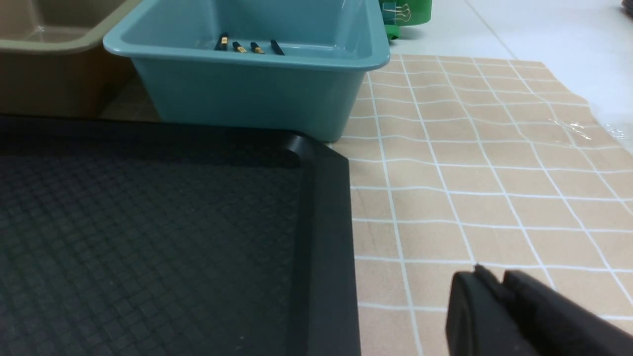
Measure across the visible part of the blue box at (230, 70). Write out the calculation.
Physical size ≈ 19.3 cm
Endpoints: (137, 70), (369, 70)
Size in pixels = 369 − 137 = 232 px
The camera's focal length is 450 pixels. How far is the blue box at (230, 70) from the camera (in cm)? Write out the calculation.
Distance from the camera = focal length × physical size / size in pixels = 450 × 19.3 / 232 = 37.4 cm
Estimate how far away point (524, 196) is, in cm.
38.5
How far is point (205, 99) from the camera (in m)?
0.398
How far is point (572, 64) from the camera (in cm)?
63.8
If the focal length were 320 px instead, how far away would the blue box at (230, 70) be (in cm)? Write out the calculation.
Distance from the camera = focal length × physical size / size in pixels = 320 × 19.3 / 232 = 26.6 cm
